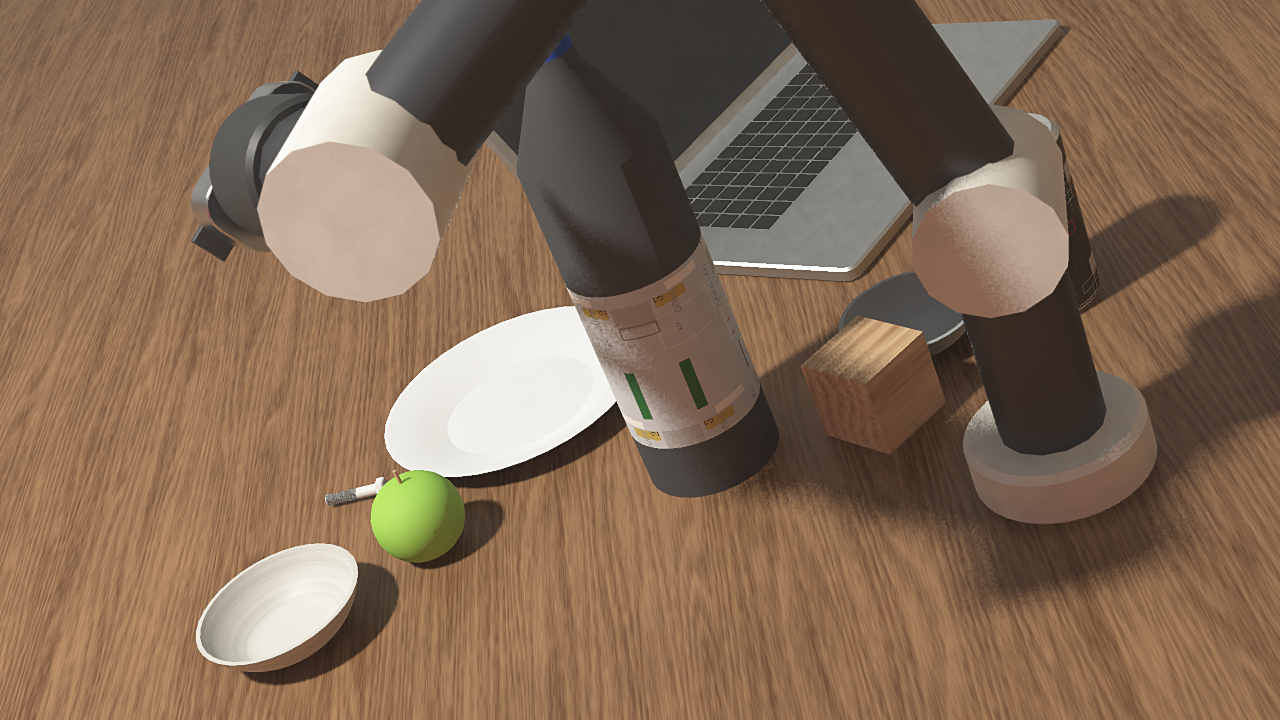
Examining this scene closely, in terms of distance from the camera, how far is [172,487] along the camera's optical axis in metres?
1.458

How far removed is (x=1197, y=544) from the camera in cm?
102.1

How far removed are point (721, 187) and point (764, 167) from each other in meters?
0.038

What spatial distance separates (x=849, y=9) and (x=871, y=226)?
1.519ft

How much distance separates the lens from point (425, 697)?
3.750 ft

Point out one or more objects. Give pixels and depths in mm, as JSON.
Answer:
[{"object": "plate", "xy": [500, 397], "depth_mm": 1389}, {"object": "bowl", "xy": [279, 609], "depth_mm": 1264}]

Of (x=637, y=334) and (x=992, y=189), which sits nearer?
(x=992, y=189)

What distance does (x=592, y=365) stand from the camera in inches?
54.28

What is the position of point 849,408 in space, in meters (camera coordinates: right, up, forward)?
(0.128, -0.030, 1.180)

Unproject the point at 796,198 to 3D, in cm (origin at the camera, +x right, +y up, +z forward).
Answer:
(11.8, 12.2, 146.2)

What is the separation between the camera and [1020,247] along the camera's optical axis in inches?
38.64

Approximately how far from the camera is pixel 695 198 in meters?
1.519

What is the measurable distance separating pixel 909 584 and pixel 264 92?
0.438 meters

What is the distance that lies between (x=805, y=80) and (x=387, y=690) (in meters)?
0.696

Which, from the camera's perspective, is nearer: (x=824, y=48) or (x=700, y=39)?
(x=824, y=48)

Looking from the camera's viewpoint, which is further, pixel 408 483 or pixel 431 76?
pixel 408 483

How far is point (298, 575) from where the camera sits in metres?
1.270

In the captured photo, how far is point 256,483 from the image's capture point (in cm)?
141.8
